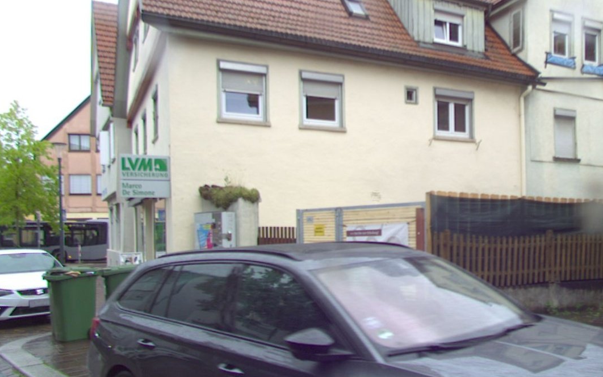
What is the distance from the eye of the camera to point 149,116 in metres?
16.8

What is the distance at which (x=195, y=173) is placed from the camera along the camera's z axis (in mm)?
12582

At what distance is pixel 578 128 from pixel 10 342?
15.2 metres

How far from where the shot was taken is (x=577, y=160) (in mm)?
16069

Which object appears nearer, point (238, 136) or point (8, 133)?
point (238, 136)

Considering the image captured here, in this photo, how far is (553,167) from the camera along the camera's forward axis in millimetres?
15867

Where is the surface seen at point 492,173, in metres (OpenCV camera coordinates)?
(5.23, -0.42, 15.03)

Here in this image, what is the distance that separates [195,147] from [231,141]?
2.53 feet

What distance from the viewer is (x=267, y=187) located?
42.9 ft

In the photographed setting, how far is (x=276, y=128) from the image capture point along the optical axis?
13233 millimetres

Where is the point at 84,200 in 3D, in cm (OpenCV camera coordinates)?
(-1684, 103, 4808)

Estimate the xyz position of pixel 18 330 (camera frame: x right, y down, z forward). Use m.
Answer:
(-5.07, 2.54, 11.04)

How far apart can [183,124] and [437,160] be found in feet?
20.7

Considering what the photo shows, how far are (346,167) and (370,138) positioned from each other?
960mm

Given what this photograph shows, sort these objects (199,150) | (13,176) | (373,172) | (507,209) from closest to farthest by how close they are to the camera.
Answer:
(507,209)
(199,150)
(373,172)
(13,176)

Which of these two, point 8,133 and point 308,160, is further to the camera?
point 8,133

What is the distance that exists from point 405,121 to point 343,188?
239 centimetres

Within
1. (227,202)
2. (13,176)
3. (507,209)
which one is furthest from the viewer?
(13,176)

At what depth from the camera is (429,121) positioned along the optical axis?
47.8ft

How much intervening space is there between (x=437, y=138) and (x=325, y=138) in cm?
309

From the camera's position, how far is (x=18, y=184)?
76.1ft

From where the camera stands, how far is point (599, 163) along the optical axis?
651 inches

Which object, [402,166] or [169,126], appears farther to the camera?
[402,166]
